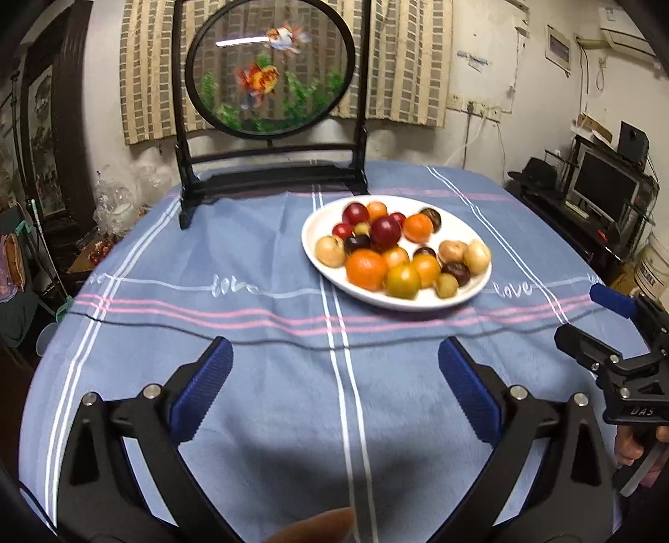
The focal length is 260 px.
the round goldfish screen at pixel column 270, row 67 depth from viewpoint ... 0.336 metres
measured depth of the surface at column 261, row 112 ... 0.387 metres
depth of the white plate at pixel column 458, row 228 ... 0.374 metres
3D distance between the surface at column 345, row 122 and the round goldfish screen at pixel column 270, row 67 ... 0.726 metres
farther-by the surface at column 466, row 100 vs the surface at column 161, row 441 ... 0.885 metres
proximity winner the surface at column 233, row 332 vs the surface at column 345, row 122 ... the surface at column 233, row 332
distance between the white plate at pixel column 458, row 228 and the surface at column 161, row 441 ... 0.424 metres
